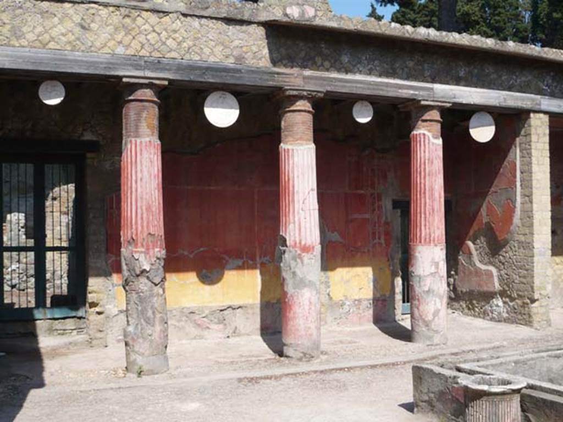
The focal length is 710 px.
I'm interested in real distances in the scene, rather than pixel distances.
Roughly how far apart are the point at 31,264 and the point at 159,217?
719 centimetres

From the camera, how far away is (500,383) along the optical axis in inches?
189

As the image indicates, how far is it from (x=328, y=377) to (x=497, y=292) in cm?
424

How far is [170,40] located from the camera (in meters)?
7.43

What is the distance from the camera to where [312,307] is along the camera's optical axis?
25.9ft

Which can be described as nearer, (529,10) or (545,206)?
(545,206)

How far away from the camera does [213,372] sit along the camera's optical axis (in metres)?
7.19

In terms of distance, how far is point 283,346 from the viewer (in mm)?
8195

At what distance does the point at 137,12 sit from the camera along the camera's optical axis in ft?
24.0

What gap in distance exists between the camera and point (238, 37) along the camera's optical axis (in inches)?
306

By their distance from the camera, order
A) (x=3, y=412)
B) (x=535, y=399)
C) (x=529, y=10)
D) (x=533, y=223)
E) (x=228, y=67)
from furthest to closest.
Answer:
(x=529, y=10)
(x=533, y=223)
(x=228, y=67)
(x=3, y=412)
(x=535, y=399)

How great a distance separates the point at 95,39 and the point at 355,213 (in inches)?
190

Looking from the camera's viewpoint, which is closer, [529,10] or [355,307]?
[355,307]

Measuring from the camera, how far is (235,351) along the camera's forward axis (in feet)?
27.7

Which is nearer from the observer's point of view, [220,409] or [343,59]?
[220,409]

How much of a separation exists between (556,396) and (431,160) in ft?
15.3

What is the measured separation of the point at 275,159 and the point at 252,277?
5.47 ft

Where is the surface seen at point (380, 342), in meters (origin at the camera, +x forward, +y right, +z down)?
(9.02, 1.25, 1.67)

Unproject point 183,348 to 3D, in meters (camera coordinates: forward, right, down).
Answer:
(8.63, -1.19, 1.67)

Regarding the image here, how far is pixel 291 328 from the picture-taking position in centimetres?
788

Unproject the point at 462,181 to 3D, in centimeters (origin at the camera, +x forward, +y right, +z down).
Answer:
(1111, 282, -46)

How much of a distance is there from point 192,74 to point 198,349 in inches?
130

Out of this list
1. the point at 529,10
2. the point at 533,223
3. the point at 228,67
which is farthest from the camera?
the point at 529,10
